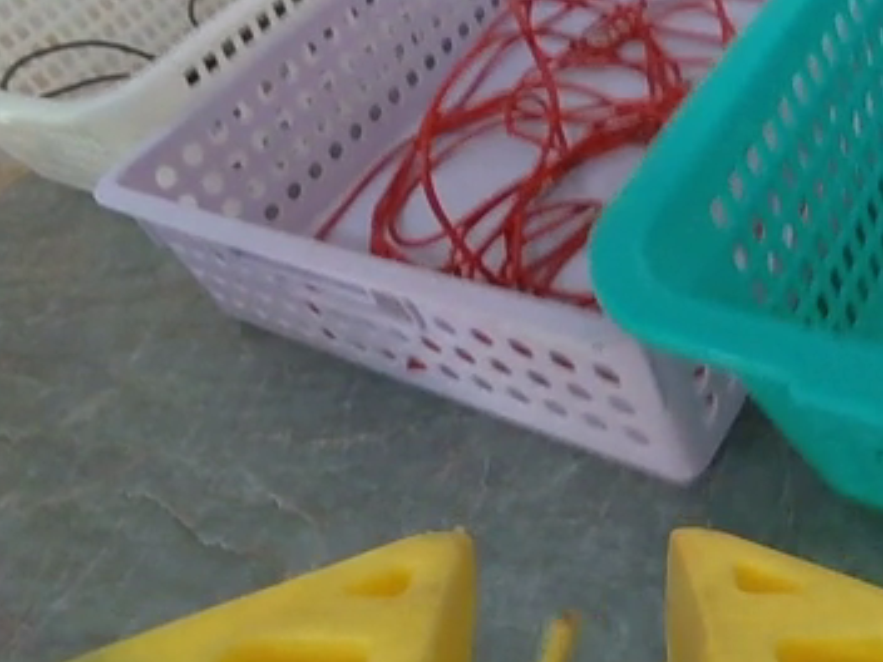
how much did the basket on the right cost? i can't tell its price from the photo.
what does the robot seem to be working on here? it looks like it's sorting cables or cords into different baskets.
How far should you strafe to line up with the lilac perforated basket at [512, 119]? left: 2.8 centimetres
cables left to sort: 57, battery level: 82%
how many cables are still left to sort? there are 57 cables left to sort.
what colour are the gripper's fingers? bright yellow
